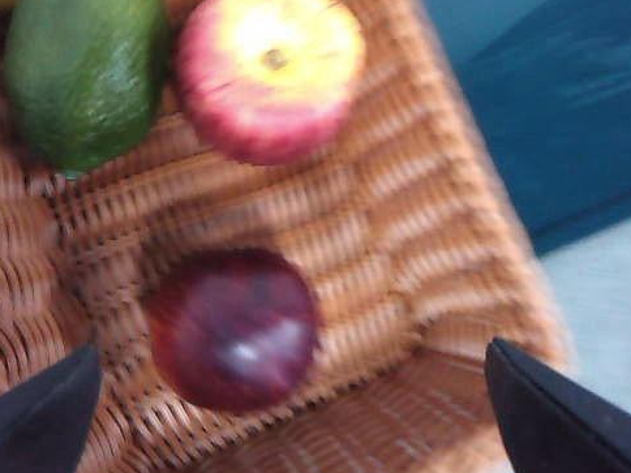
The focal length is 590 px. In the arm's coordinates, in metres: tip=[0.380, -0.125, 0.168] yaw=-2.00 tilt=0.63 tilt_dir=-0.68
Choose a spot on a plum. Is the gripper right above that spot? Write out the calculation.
Plum: at (236, 326)
Where the gripper would land: (259, 363)
Gap right in the image ≈ -0.008 m
Gap up in the image ≈ 0.012 m
Image right, in the arm's axes = (cos(yaw), sin(yaw)) = (cos(-2.00), sin(-2.00)) = (-0.416, -0.909)
Image up, in the arm's axes = (-sin(yaw), cos(yaw)) = (0.909, -0.416)
Move = gap right × image right + gap up × image up = -0.008 × (-0.416, -0.909) + 0.012 × (0.909, -0.416) = (0.014, 0.002) m
Target = tip + move = (0.380, -0.125) + (0.014, 0.002) = (0.394, -0.123) m
Length of the move = √(0.014² + 0.002²) = 0.014 m
Lined up (within 0.02 m)? 0.014 < 0.02, so yes
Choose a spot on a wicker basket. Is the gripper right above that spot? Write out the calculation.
Wicker basket: at (416, 231)
Where the gripper would land: (259, 363)
Gap right in the image ≈ 0.071 m
Gap up in the image ≈ 0.054 m
Image right, in the arm's axes = (cos(yaw), sin(yaw)) = (cos(-2.00), sin(-2.00)) = (-0.416, -0.909)
Image up, in the arm's axes = (-sin(yaw), cos(yaw)) = (0.909, -0.416)
Move = gap right × image right + gap up × image up = 0.071 × (-0.416, -0.909) + 0.054 × (0.909, -0.416) = (0.020, -0.087) m
Target = tip + move = (0.380, -0.125) + (0.020, -0.087) = (0.400, -0.212) m
Length of the move = √(0.020² + (-0.087)²) = 0.089 m
Lined up (within 0.02 m)? 0.089 ≥ 0.02, so no
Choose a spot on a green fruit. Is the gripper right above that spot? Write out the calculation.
Green fruit: at (84, 60)
Where the gripper would land: (259, 363)
Gap right in the image ≈ -0.062 m
Gap up in the image ≈ 0.102 m
Image right, in the arm's axes = (cos(yaw), sin(yaw)) = (cos(-2.00), sin(-2.00)) = (-0.416, -0.909)
Image up, in the arm's axes = (-sin(yaw), cos(yaw)) = (0.909, -0.416)
Move = gap right × image right + gap up × image up = -0.062 × (-0.416, -0.909) + 0.102 × (0.909, -0.416) = (0.119, 0.014) m
Target = tip + move = (0.380, -0.125) + (0.119, 0.014) = (0.499, -0.111) m
Length of the move = √(0.119² + 0.014²) = 0.120 m
Lined up (within 0.02 m)? 0.120 ≥ 0.02, so no
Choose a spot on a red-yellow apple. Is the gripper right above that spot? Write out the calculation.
Red-yellow apple: at (270, 65)
Where the gripper would land: (259, 363)
Gap right in the image ≈ 0.002 m
Gap up in the image ≈ 0.102 m
Image right, in the arm's axes = (cos(yaw), sin(yaw)) = (cos(-2.00), sin(-2.00)) = (-0.416, -0.909)
Image up, in the arm's axes = (-sin(yaw), cos(yaw)) = (0.909, -0.416)
Move = gap right × image right + gap up × image up = 0.002 × (-0.416, -0.909) + 0.102 × (0.909, -0.416) = (0.092, -0.044) m
Target = tip + move = (0.380, -0.125) + (0.092, -0.044) = (0.472, -0.169) m
Length of the move = √(0.092² + (-0.044)²) = 0.102 m
Lined up (within 0.02 m)? 0.102 ≥ 0.02, so no
